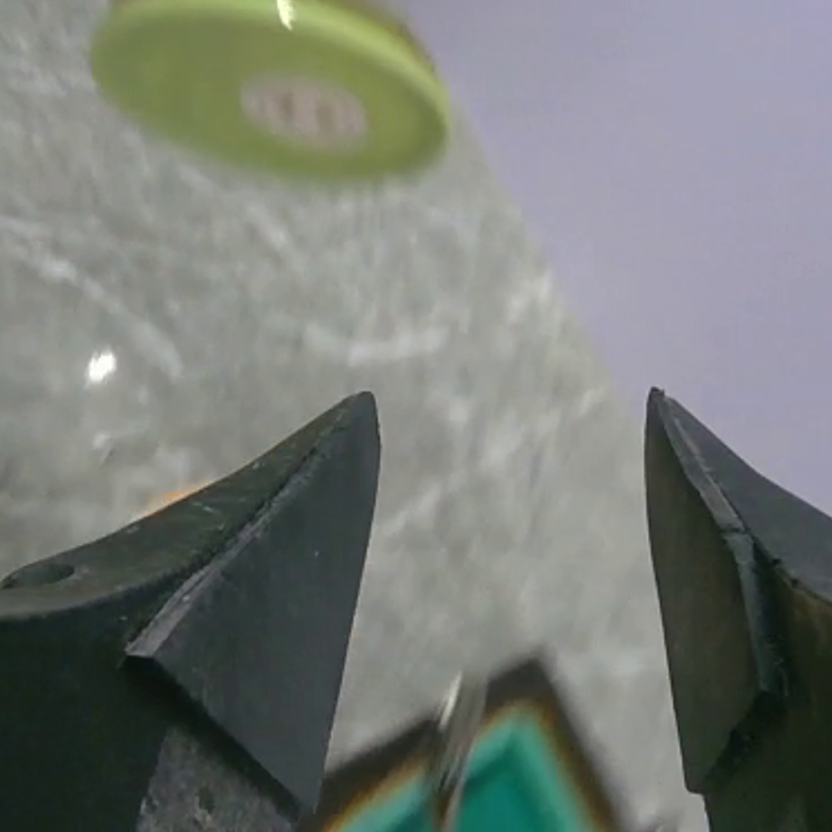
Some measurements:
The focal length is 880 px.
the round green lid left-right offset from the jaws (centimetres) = left: 7.2
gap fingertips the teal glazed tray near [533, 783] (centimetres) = 42.5
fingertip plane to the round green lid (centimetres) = 12.9
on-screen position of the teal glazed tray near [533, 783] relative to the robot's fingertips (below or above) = below
